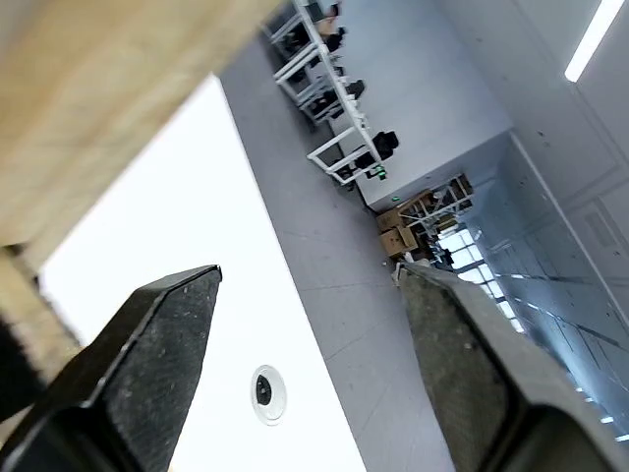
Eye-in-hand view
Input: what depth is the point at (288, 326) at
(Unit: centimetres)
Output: about 38.9 centimetres
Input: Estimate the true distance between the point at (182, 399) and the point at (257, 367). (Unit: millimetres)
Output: about 251 millimetres
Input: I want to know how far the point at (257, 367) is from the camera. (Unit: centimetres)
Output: about 31.2 centimetres
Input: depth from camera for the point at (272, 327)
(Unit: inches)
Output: about 14.3 inches
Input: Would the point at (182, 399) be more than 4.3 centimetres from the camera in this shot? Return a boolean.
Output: true
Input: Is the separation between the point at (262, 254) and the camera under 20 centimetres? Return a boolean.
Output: false
